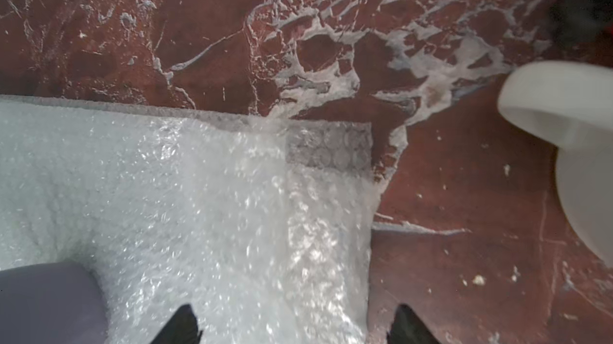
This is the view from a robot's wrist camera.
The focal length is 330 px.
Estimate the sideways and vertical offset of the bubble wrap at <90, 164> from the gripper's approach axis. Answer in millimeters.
146 millimeters to the left, 35 millimeters down
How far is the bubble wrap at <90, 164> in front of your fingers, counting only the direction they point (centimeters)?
13.8 centimeters
